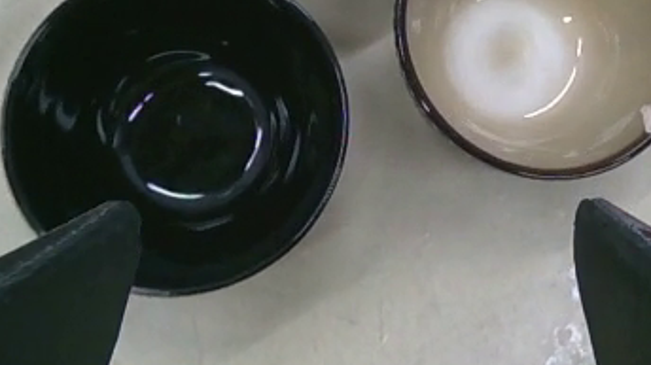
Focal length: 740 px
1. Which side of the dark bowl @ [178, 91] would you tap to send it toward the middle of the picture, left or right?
left
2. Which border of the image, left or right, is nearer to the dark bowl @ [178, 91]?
left
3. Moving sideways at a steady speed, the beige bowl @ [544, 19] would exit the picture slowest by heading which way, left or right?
left
